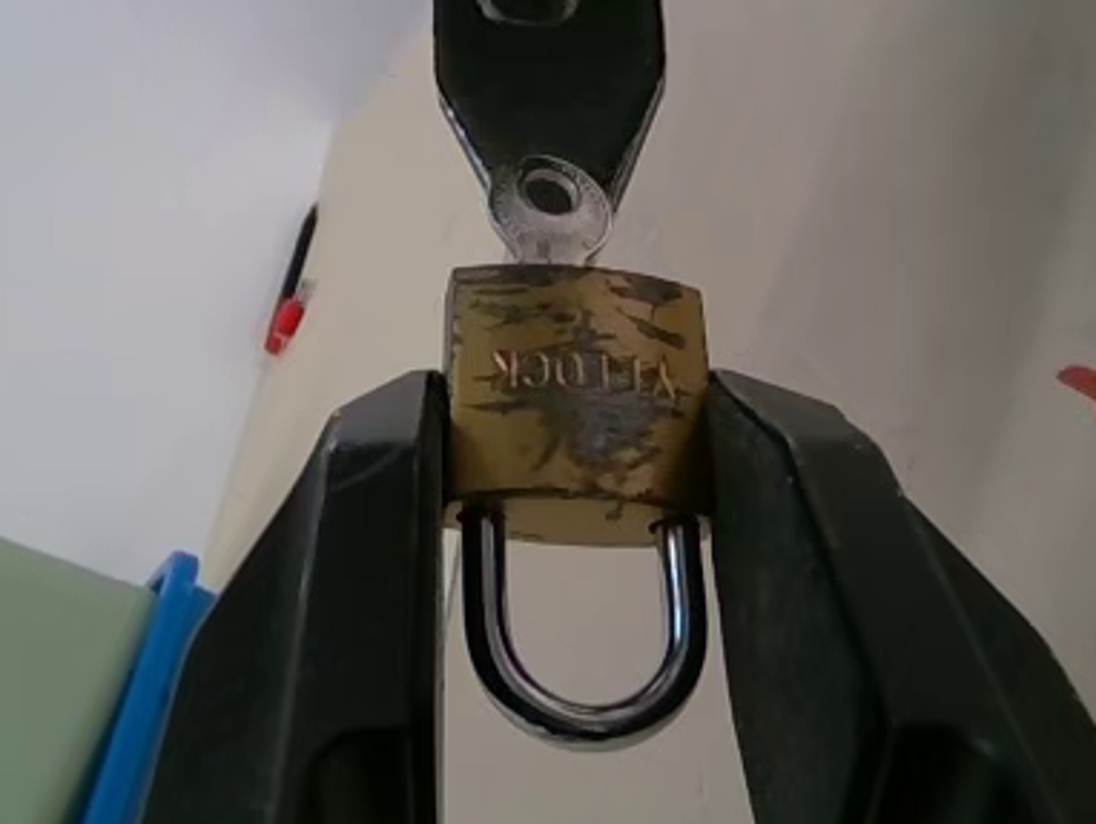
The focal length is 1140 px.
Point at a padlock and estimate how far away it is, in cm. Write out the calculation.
Position in the image: (578, 366)
Edge pixels: (576, 268), (576, 745)
Apparent span = 745 - 268 = 477 px
True span ≈ 3.9 cm
Distance from the camera = focal length · true span / apparent span = 1140 · 3.9 / 477 = 9.3 cm
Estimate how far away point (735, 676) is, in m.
0.087
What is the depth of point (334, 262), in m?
0.723
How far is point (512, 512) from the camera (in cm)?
9.4
